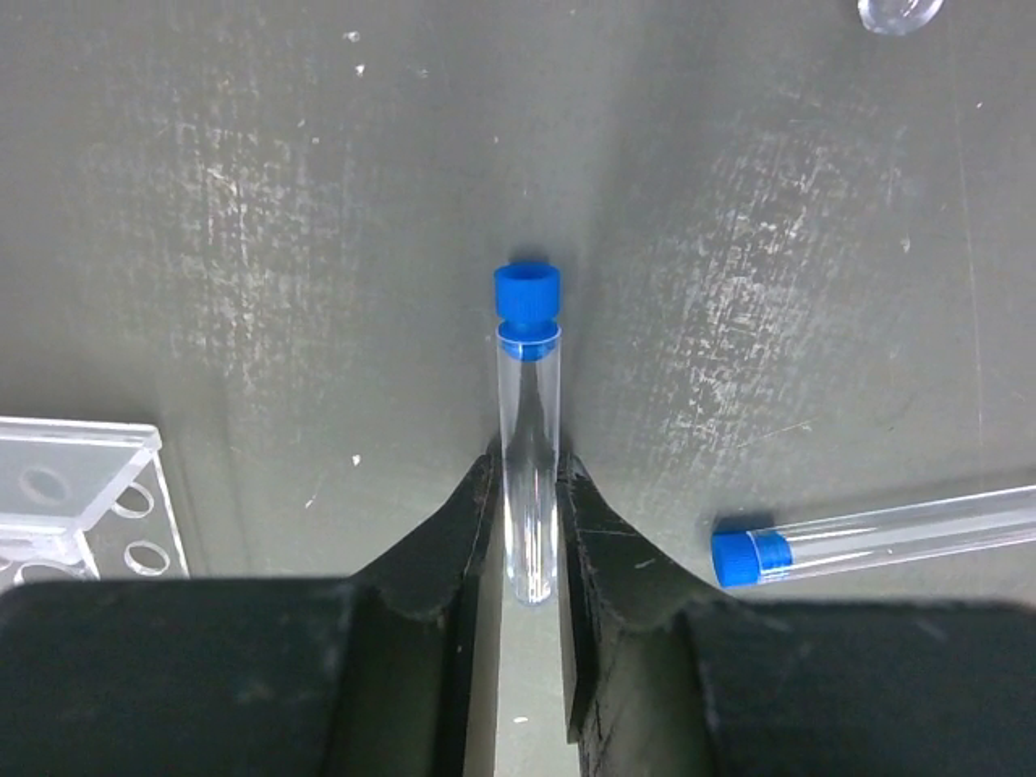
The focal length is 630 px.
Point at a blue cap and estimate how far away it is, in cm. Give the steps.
Location: (742, 554)
Opposite edges: (712, 561), (790, 553)
Apparent span = √((790 − 712)² + (561 − 553)²) = 78 px
Real span ≈ 1.9 cm
Depth = focal length × real span / apparent span = 630 × 1.9 / 78 = 15.3 cm
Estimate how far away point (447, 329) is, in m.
0.13
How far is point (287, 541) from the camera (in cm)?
16.3
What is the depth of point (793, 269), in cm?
12.6
